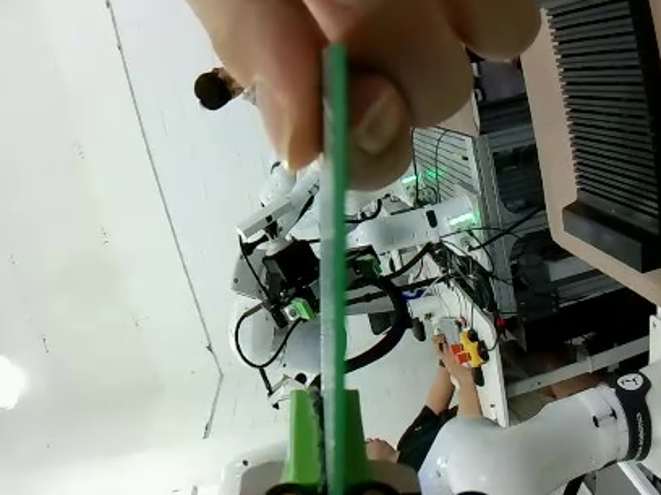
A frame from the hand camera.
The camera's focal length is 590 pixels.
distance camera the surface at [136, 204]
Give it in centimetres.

443.1 centimetres

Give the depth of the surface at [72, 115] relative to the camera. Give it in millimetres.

4115 millimetres

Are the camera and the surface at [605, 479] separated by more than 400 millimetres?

Yes

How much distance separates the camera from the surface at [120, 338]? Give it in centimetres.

464.1 centimetres

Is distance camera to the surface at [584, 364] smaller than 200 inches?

Yes

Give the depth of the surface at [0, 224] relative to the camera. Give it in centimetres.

412.4 centimetres

